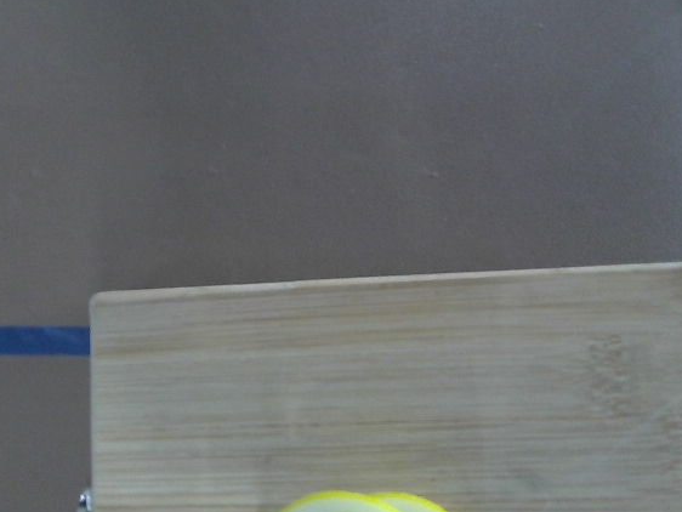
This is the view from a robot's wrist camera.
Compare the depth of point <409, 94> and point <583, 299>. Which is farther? Point <409, 94>.
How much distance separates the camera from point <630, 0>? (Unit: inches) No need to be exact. 7 inches.
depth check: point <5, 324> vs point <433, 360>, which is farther Point <5, 324>.
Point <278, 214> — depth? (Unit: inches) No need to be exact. 8 inches.
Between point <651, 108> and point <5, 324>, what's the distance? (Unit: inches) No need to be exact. 9 inches.
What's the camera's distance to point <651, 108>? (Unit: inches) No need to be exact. 7 inches.
